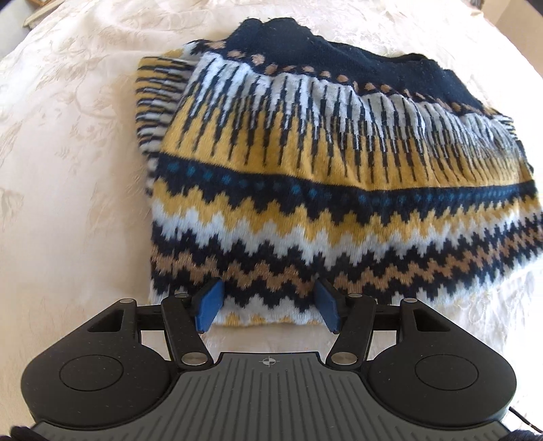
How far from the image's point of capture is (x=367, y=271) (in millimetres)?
148

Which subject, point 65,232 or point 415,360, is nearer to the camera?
point 415,360

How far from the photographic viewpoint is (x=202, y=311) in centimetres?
9.8

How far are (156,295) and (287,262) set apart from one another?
0.259 feet

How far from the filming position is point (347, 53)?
19.9cm

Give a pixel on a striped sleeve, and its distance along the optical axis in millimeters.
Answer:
(157, 98), 158 millimeters

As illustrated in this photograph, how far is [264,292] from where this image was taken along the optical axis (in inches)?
5.53

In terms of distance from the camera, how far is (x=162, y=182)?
0.435 feet

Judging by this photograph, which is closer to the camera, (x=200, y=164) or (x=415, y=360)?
(x=415, y=360)

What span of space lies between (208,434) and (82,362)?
42 millimetres

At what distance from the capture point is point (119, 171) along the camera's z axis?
156 mm

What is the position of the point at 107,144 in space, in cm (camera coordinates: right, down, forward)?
(-12.5, -6.4, 16.0)

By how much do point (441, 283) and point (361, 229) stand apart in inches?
2.99

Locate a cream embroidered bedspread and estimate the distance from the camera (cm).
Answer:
(68, 169), 14.9 cm

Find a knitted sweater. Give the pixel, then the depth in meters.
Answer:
(305, 189), 0.150 meters

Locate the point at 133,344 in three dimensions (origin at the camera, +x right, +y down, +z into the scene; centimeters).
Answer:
(-4.0, 3.5, 6.1)

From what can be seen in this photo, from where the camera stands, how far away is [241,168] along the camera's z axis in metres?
0.149

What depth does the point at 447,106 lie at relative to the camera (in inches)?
7.54

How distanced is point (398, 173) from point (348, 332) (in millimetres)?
132

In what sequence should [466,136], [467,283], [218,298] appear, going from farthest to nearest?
[466,136]
[467,283]
[218,298]
